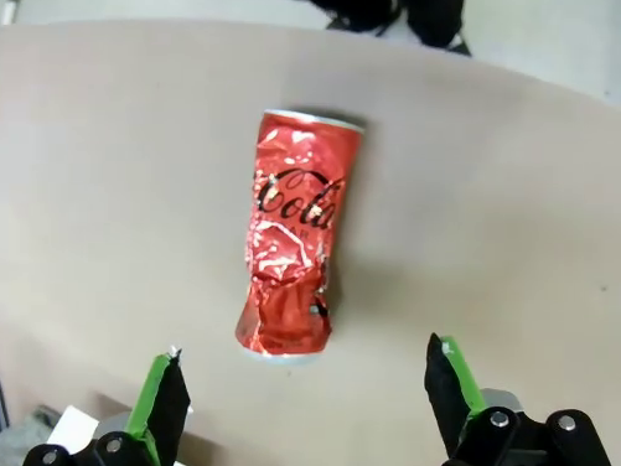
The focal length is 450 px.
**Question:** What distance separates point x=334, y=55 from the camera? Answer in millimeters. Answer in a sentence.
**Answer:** From the viewpoint of this photo, point x=334, y=55 is 185 mm away.

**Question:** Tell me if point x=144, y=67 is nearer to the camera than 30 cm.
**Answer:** yes

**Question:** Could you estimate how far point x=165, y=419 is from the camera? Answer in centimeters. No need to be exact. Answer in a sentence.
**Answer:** The estimated depth of point x=165, y=419 from the camera is 11 cm.

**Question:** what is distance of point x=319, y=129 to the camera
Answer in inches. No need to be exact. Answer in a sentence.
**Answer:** Along the camera's viewing axis, point x=319, y=129 is 7 in out.

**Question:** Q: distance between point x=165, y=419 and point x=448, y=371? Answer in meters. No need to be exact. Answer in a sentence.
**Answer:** Measured point to point, point x=165, y=419 and point x=448, y=371 are 0.08 m apart.

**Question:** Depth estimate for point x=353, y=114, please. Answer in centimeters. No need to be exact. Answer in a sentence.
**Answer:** Point x=353, y=114 sits 19 cm from the camera.

